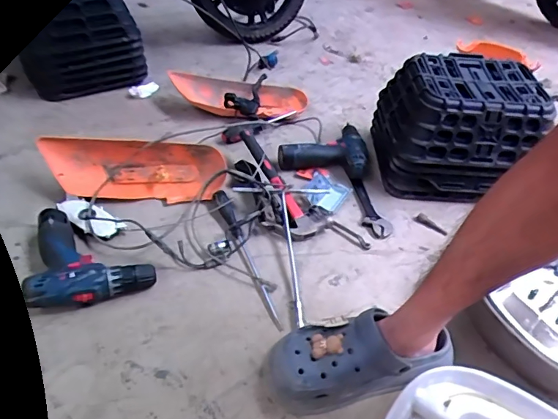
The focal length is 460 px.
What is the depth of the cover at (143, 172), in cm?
85.5
